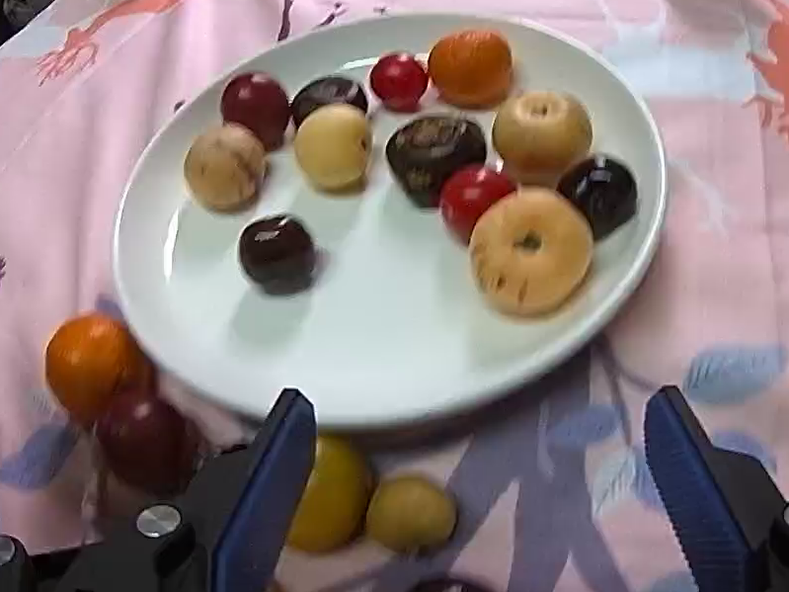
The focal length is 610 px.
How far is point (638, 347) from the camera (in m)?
0.23
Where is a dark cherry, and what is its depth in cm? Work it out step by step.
Location: (598, 184)
Opposite edges: (580, 163), (625, 221)
Size in pixels = sqrt((625 - 580)**2 + (221 - 163)**2) = 73 px
True size ~ 3.0 cm
Distance from the camera = focal length * true size / size in pixels = 610 * 3.0 / 73 = 25.1 cm
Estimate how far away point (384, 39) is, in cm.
34.2
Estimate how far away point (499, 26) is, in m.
0.33
